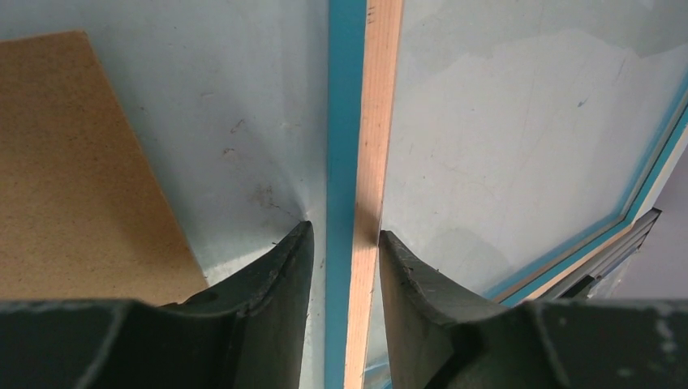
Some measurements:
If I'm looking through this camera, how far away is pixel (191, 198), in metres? 0.116 m
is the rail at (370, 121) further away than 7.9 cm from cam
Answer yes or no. Yes
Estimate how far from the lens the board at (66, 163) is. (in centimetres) 9.0 cm
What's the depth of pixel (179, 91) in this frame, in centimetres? 10.0 cm
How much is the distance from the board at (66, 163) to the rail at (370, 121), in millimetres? 95 mm
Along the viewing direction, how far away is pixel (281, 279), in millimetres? 91 mm
